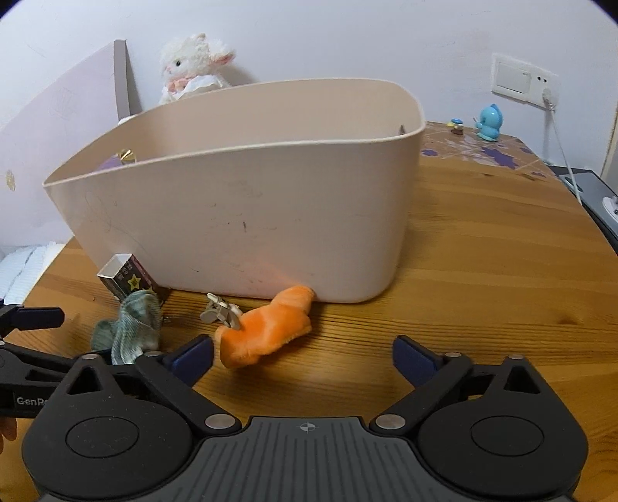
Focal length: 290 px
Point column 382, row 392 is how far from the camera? about 5.8 inches
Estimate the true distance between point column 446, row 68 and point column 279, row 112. about 14.9 inches
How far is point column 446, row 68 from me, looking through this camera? about 15.4 inches
